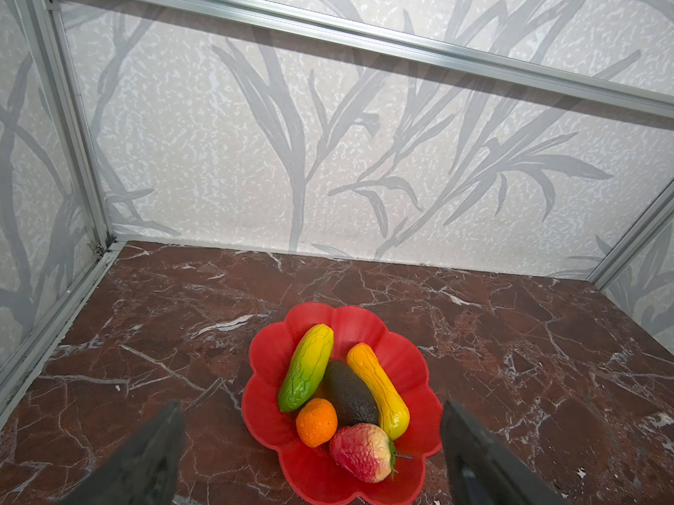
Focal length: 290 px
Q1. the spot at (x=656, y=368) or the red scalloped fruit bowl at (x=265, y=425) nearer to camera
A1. The red scalloped fruit bowl at (x=265, y=425).

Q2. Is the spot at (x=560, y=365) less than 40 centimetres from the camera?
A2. No.

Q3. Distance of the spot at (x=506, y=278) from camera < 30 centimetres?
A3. No.

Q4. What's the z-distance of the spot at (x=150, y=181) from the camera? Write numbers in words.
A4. Fifty-four centimetres.

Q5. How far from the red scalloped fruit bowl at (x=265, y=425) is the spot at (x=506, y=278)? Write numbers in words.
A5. Sixty-five centimetres.

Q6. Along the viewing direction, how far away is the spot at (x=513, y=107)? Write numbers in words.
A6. Fifty-eight centimetres.

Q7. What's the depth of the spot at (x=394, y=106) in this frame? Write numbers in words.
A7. Fifty-four centimetres.

